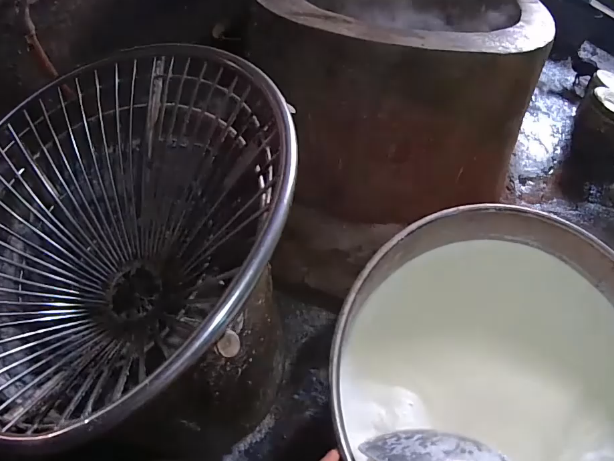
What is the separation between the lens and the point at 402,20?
3.852 ft

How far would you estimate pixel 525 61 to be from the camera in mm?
1075

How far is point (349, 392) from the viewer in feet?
2.360

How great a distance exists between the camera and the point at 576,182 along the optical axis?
188.9cm

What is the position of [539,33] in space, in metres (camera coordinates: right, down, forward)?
(0.743, -0.722, 1.145)

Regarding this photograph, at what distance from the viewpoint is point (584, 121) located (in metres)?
1.995

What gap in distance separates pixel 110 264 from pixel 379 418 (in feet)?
2.484

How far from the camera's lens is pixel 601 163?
1.892 m

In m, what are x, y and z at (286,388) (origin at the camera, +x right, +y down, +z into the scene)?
(-0.084, 0.531, 1.345)

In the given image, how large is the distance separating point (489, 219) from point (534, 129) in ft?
5.696

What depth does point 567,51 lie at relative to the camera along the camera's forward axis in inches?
103.30

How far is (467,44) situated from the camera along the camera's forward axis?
1.024 m

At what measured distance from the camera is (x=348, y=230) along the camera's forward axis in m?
1.488

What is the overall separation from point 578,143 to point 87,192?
2.383 metres

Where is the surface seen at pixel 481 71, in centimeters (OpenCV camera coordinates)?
(45.8, -46.2, 102.6)
